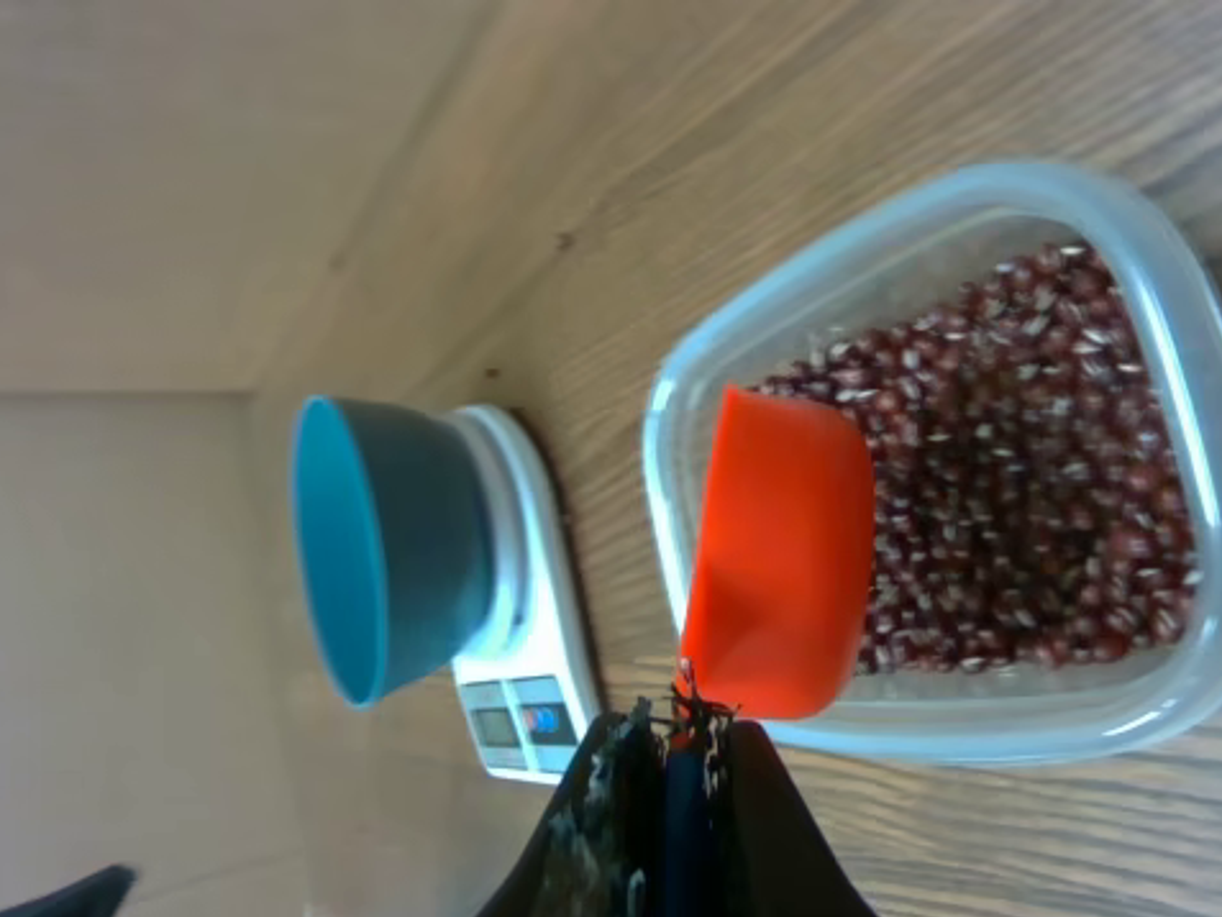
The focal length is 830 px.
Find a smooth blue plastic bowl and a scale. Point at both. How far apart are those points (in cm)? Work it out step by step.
Smooth blue plastic bowl: pixel (385, 477), depth ≈ 38.7 cm
Scale: pixel (526, 687), depth ≈ 45.8 cm
Offset in the image plane ≈ 12.8 cm
Depth offset = 45.8 - 38.7 = 7.1 cm
Distance = √(offset in the image plane² + depth offset²) = √(12.8² + 7.1²) = 14.6 cm
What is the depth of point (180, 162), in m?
0.561
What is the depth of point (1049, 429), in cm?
18.6
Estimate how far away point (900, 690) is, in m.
0.205
